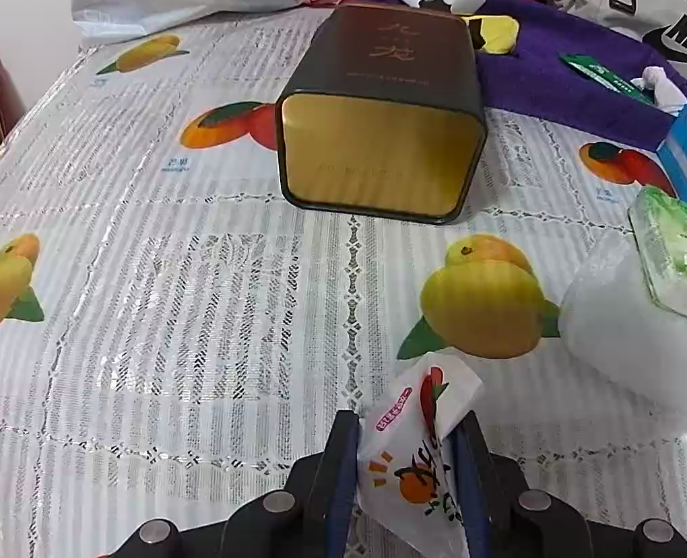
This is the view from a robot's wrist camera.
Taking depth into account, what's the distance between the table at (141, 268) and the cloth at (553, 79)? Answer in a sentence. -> The table at (141, 268) and the cloth at (553, 79) are 26.4 cm apart.
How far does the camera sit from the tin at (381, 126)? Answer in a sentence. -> As far as I can tell, the tin at (381, 126) is 14.9 cm from the camera.
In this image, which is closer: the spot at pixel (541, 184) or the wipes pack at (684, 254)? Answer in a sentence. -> Measured from the camera, the closer of the spot at pixel (541, 184) and the wipes pack at (684, 254) is the wipes pack at (684, 254).
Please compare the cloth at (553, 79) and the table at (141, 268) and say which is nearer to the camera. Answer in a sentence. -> For the cloth at (553, 79) versus the table at (141, 268), closer to the camera is the table.
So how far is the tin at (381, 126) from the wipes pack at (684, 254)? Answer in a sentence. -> A string stretched from the tin at (381, 126) to the wipes pack at (684, 254) would measure 15.2 cm.
